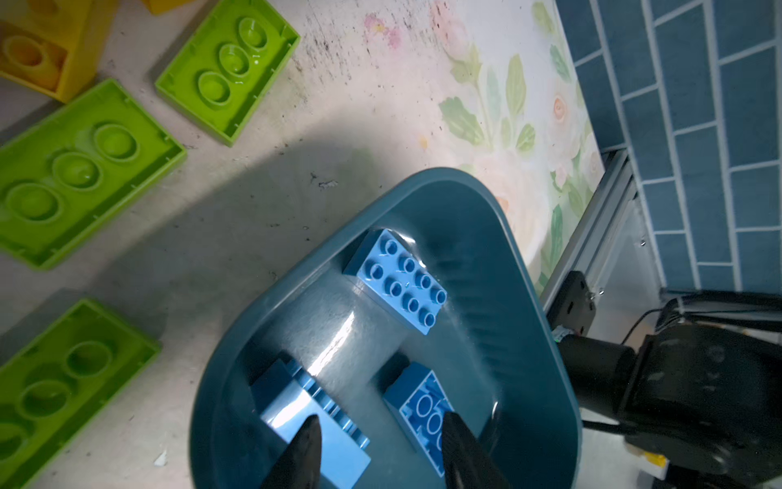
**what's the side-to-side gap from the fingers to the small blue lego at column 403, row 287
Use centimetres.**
1.4 cm right or so.

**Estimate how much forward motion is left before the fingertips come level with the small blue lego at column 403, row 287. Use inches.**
Roughly 2.7 in.

